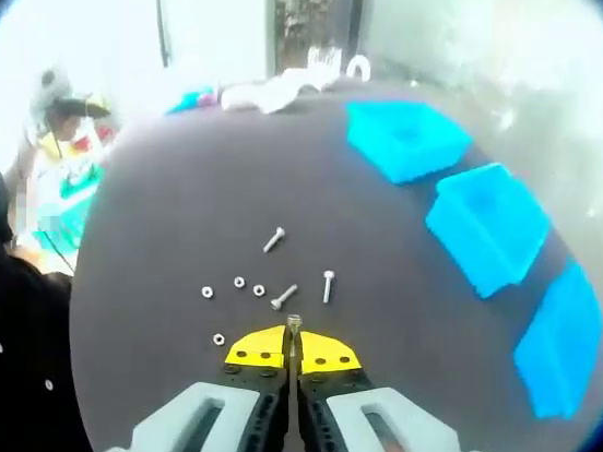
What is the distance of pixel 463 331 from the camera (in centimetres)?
14.8

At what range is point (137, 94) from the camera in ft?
3.653

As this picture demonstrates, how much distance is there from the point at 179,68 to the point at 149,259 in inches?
62.15

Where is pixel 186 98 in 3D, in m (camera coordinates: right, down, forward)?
(-0.227, -0.250, 0.365)

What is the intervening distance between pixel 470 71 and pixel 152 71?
1.706 metres

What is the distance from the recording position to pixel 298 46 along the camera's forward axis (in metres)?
1.243

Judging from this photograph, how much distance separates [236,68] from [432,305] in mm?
1674

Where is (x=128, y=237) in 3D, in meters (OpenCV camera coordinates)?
(-0.184, 0.013, 0.196)

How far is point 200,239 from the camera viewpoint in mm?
200

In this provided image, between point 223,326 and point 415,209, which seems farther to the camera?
point 415,209

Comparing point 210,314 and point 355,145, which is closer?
point 210,314

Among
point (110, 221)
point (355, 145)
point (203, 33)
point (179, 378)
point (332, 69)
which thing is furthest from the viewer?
point (203, 33)

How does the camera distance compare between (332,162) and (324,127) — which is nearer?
(332,162)

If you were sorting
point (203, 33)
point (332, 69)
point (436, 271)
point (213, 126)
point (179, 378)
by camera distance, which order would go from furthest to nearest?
point (203, 33) > point (332, 69) > point (213, 126) > point (436, 271) > point (179, 378)

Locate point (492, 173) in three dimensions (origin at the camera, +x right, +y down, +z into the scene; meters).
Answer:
(0.250, -0.067, 0.221)

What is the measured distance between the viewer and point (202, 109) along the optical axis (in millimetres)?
384

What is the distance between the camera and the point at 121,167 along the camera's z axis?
0.273m

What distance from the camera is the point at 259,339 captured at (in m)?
0.091

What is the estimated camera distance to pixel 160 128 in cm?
34.6

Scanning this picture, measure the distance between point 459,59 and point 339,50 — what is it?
315 mm

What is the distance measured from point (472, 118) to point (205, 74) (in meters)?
1.546

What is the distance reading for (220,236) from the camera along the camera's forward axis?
20.4cm

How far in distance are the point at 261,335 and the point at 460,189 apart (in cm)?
23.2
